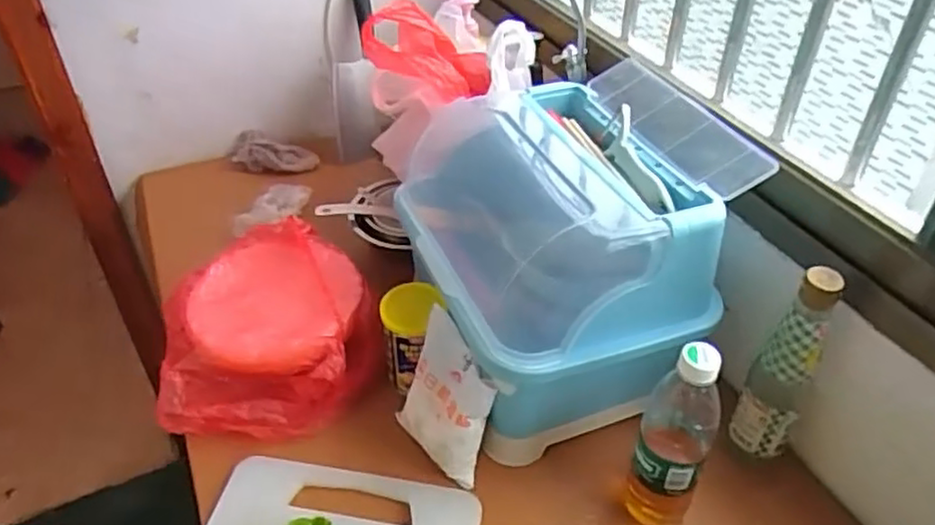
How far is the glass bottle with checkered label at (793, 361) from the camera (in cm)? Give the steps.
Edges: (823, 265), (751, 455)
Actual size ≈ 20.5 cm
Size in pixels = √((823 - 751)² + (455 - 265)²) = 203 px
Focal length ≈ 690 px
Depth = focal length · actual size / size in pixels = 690 · 20.5 / 203 = 69.7 cm
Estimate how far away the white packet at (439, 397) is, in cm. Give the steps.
Edges: (435, 305), (470, 489)
Actual size ≈ 19.7 cm
Size in pixels = √((470 - 435)² + (489 - 305)²) = 187 px
Depth = focal length · actual size / size in pixels = 690 · 19.7 / 187 = 72.7 cm
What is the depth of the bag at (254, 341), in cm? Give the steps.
Edges: (165, 327), (378, 328)
Actual size ≈ 26.0 cm
Size in pixels = √((378 - 165)² + (328 - 327)²) = 213 px
Depth = focal length · actual size / size in pixels = 690 · 26.0 / 213 = 84.2 cm
